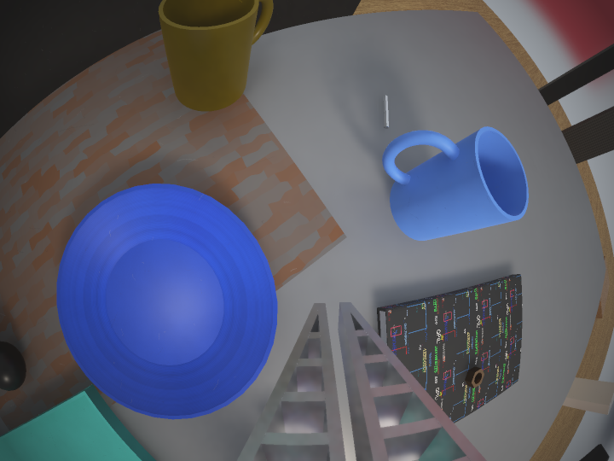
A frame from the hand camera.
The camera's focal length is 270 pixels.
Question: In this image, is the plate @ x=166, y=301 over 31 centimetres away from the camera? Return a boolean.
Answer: false

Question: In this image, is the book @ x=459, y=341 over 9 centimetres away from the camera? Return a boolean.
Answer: true

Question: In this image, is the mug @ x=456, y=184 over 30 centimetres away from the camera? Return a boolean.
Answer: false

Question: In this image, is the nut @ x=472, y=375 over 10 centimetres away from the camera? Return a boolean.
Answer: true

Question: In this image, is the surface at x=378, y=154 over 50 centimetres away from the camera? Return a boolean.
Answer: false

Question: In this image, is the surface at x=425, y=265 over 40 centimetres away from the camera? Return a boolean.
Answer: false

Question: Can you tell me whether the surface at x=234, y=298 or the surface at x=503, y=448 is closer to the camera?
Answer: The surface at x=234, y=298, it seems.

